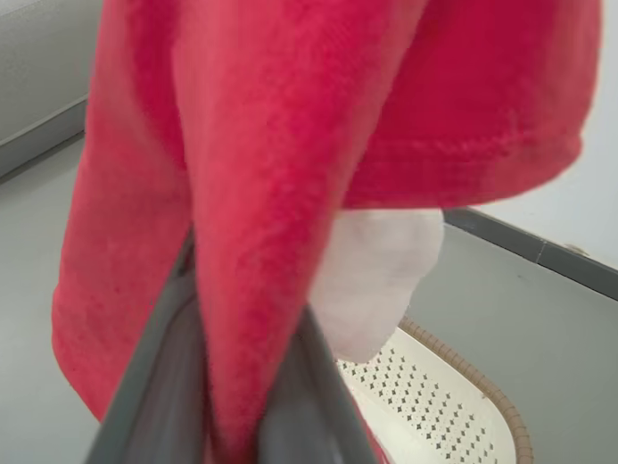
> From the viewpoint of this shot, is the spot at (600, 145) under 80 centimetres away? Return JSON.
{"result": true}
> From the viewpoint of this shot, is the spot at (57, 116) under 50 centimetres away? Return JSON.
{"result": false}
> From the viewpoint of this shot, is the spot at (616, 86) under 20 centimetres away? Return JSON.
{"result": false}
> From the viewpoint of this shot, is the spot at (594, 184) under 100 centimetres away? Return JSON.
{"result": true}
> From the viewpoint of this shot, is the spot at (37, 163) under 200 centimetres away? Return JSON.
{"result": true}
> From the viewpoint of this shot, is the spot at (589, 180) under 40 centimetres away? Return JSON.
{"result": false}
